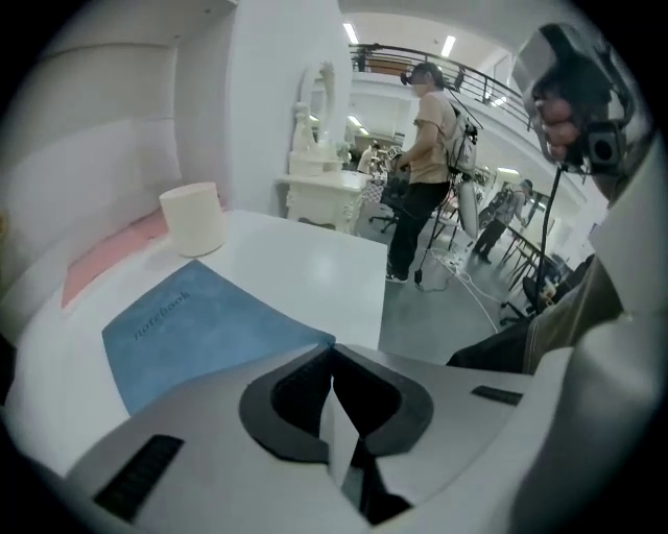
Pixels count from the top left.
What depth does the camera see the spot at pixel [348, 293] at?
17.3 cm

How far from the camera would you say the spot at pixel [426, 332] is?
104.1 cm

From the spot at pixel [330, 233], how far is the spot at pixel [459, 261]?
254.3 cm

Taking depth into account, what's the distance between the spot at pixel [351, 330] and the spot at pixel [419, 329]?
119.9 cm

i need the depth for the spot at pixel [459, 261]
196.8 cm

